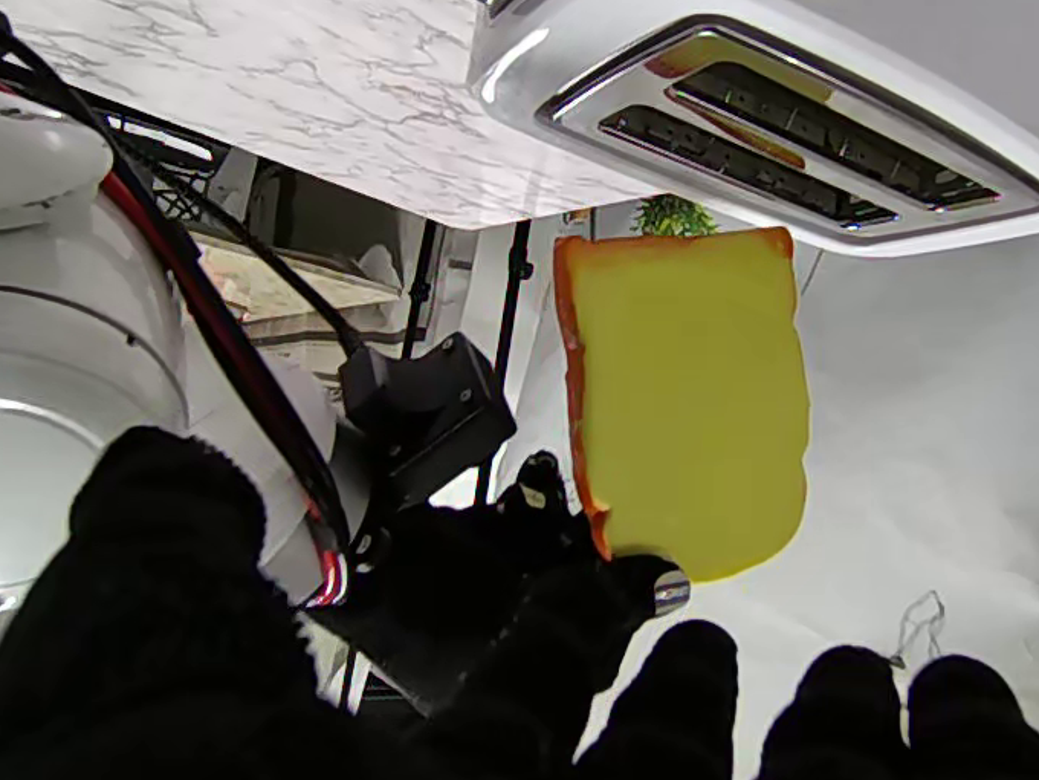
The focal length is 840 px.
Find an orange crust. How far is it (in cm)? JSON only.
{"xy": [775, 236], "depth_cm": 34.9}
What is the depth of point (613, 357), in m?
0.31
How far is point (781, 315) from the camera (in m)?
0.34
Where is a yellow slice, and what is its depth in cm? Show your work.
Pixel: (673, 305)
Edge pixels: (670, 237), (706, 581)
Apparent size = √((706 − 670)² + (581 − 237)²) = 346 px
Physical size ≈ 13.3 cm
Depth = focal length × physical size / apparent size = 840 × 13.3 / 346 = 32.3 cm
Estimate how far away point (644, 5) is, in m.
0.21
